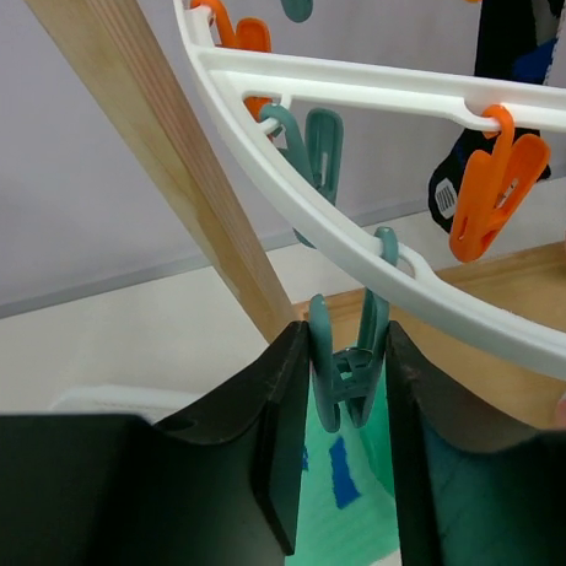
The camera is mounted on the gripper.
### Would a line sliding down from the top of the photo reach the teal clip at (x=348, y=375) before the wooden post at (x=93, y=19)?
No

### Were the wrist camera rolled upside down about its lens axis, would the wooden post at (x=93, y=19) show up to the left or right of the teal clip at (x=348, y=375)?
Right

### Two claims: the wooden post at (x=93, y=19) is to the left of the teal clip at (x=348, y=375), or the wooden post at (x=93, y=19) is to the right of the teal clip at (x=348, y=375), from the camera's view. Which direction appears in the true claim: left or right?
Left

